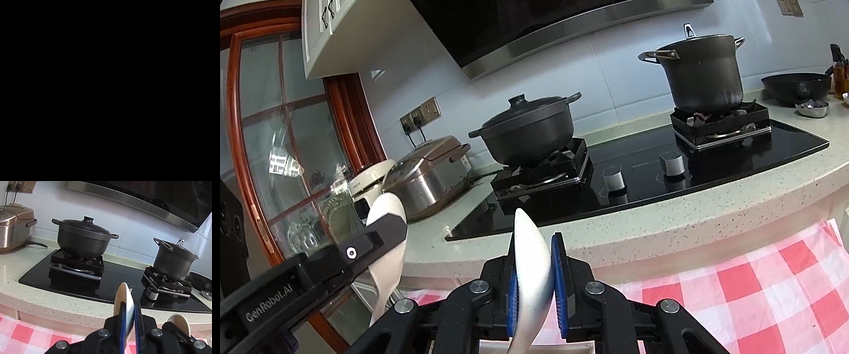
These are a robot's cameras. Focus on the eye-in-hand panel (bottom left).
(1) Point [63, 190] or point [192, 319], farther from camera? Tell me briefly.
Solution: Out of point [63, 190] and point [192, 319], the one further from the camera is point [63, 190].
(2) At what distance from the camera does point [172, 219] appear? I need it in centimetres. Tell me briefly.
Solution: The camera sees point [172, 219] at a depth of 75.8 centimetres.
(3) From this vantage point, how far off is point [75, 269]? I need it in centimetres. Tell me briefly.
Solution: The distance from the camera to point [75, 269] is 52.3 centimetres.
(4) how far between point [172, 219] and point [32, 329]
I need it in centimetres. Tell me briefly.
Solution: The direct distance between point [172, 219] and point [32, 329] works out to 89.9 centimetres.
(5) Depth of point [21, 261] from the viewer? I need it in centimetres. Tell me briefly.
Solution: Point [21, 261] appears at a camera distance of 49.5 centimetres.
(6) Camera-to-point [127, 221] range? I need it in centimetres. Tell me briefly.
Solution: The z-distance from the camera to point [127, 221] is 84.0 centimetres.
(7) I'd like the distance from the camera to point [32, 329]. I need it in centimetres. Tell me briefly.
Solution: The camera sees point [32, 329] at a depth of 32.0 centimetres.
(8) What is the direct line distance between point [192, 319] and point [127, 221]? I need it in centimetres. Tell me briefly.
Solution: The straight-line distance between point [192, 319] and point [127, 221] is 67.9 centimetres.
